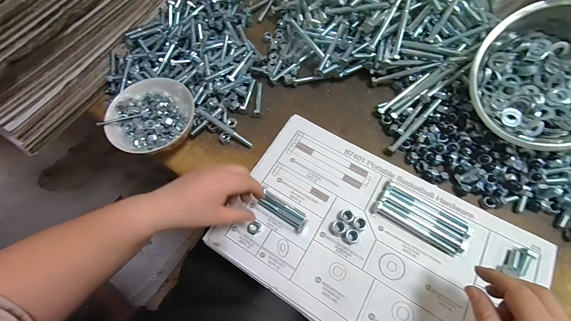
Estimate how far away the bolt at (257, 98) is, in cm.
44.6
